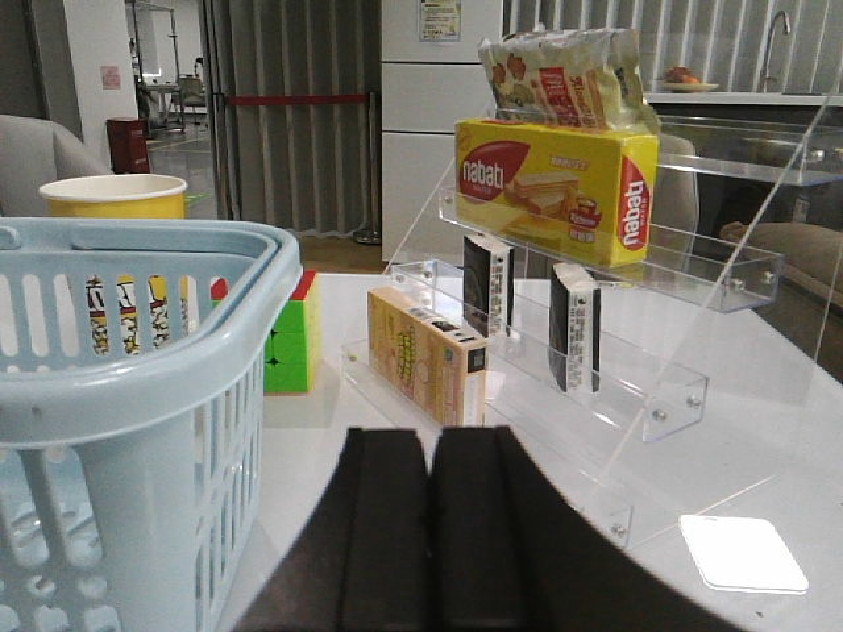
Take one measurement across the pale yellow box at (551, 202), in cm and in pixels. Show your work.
Physical size: about 9.5 cm
Edge pixels: (547, 251), (558, 126)
Size in pixels = sqrt((558 - 547)^2 + (251 - 126)^2) = 125 px
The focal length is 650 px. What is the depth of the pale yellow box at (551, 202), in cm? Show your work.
Distance from the camera = focal length * physical size / size in pixels = 650 * 9.5 / 125 = 49.4 cm
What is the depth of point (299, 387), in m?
0.586
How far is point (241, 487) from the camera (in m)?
0.361
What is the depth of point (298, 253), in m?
0.363
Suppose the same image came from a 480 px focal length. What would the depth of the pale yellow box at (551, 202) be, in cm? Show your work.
Distance from the camera = focal length * physical size / size in pixels = 480 * 9.5 / 125 = 36.5 cm
